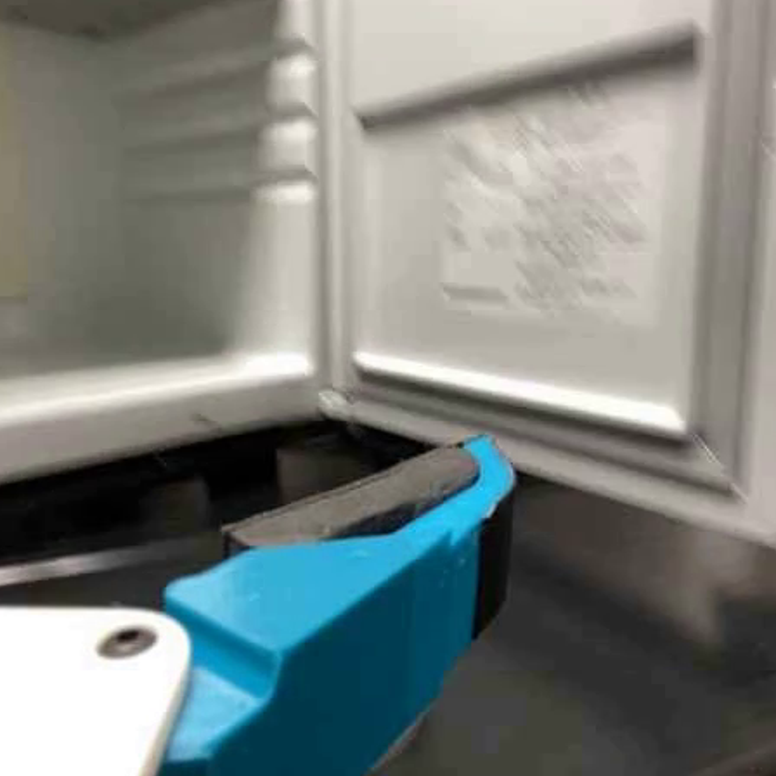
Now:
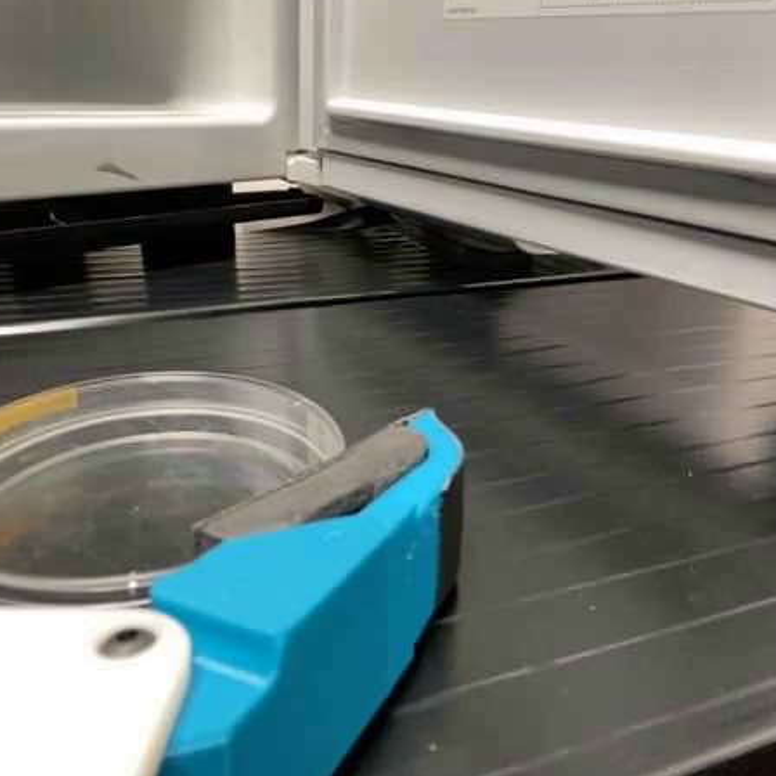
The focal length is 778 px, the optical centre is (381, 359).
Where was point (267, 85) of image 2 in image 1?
[308, 343]
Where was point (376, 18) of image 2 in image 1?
[390, 304]
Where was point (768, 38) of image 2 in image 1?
[653, 344]
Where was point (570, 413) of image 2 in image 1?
[553, 597]
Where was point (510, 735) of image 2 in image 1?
out of view
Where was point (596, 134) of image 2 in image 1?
[553, 396]
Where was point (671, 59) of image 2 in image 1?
[596, 351]
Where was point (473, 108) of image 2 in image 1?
[466, 371]
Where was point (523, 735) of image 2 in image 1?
out of view
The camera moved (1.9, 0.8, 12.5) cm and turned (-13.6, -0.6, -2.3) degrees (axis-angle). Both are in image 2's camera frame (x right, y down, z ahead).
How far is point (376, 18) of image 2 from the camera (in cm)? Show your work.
Match in image 1: (390, 304)
Lens distortion: small
With the camera's turn undone = (390, 304) rotated by (13.6, 0.6, 2.3) degrees = (405, 112)
Parallax in y = 112 - 18 = 94 px
Pixels from centre = 112 - 359 = -247 px
Depth = (focal length * move down - pixels from centre * move ahead) / parallax = (778 * 0.8 - (-247) * 12.5) / 94 = (622.4 - (-3087.5)) / 94 = 3709.9 / 94 = 39.5 cm
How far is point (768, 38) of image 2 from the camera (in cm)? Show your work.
Match in image 1: (653, 344)
Lens distortion: small
With the camera's turn undone = (653, 344) rotated by (13.6, 0.6, 2.3) degrees = (675, 166)
Parallax in y = 166 - 38 = 128 px
Pixels from centre = 166 - 359 = -193 px
Depth = (focal length * move down - pixels from centre * move ahead) / parallax = (778 * 0.8 - (-193) * 12.5) / 128 = (622.4 - (-2412.5)) / 128 = 3034.9 / 128 = 23.7 cm
